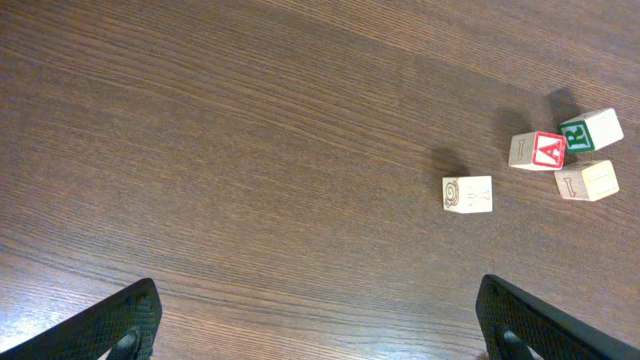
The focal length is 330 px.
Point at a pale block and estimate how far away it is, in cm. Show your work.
Pixel: (587, 181)
Endpoints: (580, 162), (593, 200)
Apparent size = sqrt((593 - 580)^2 + (200 - 162)^2) = 40 px
True size ≈ 3.7 cm
Depth = focal length * true size / apparent size = 330 * 3.7 / 40 = 30.5 cm
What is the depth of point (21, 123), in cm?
26.1
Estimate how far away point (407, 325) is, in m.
0.301
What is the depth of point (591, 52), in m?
0.321
